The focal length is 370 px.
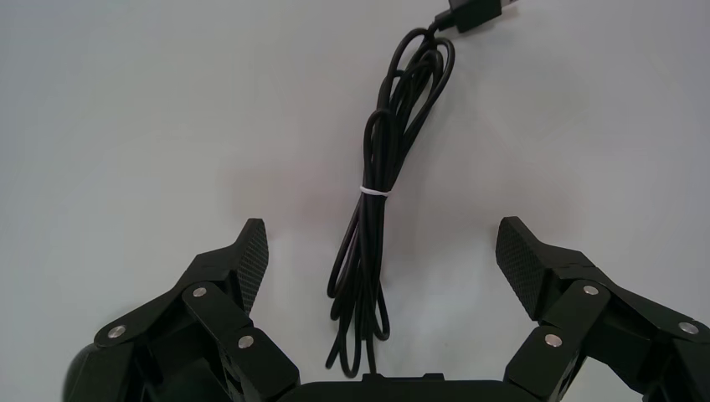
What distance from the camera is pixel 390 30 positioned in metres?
0.104

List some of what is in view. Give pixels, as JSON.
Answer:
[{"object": "cord", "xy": [378, 193]}]

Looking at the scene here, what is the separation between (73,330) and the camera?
133mm
